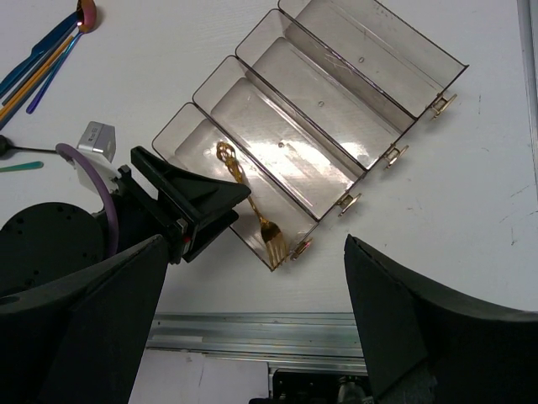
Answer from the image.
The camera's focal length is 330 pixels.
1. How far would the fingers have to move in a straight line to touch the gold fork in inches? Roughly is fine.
The Euclidean distance from the gripper fingertips to the gold fork is 10 in.
